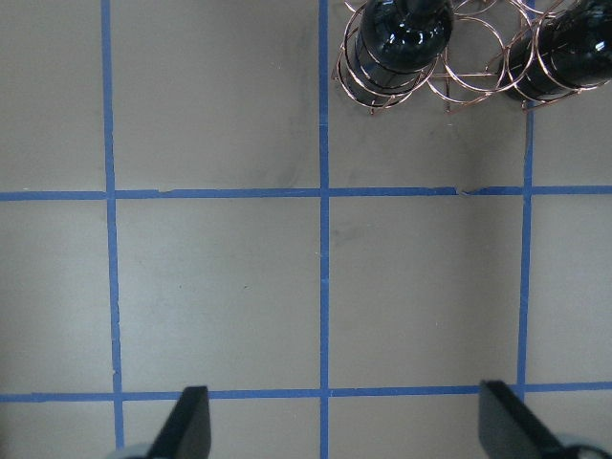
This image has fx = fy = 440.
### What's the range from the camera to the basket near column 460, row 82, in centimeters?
Roughly 46.4 centimeters.

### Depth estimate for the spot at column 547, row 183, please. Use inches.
Somewhere near 20.5 inches.

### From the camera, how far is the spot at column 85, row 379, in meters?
0.526 meters or so.

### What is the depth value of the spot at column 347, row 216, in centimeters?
Somewhere near 51.9 centimeters.

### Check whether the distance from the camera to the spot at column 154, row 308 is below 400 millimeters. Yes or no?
No

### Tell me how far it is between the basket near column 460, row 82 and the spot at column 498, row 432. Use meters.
roughly 0.409 meters

